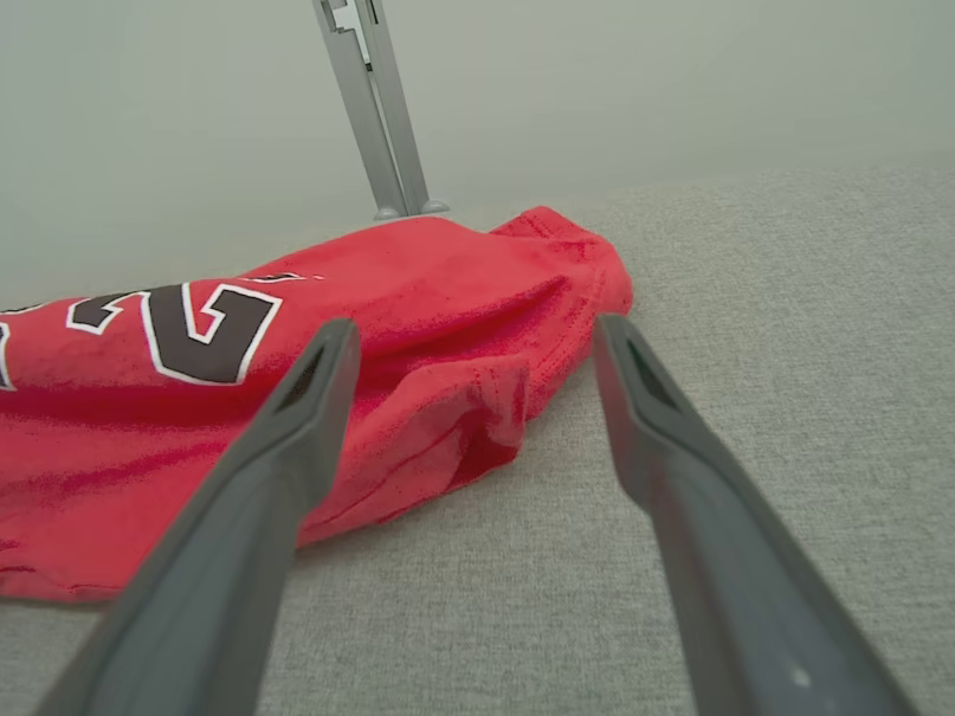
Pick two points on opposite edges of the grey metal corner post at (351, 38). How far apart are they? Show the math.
Physical size ≈ 7.6 cm
Endpoints: (326, 46), (387, 28)
Size in pixels = √((387 - 326)² + (46 - 28)²) = 64 px
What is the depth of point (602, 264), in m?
0.264
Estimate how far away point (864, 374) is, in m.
0.224
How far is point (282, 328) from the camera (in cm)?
22.6
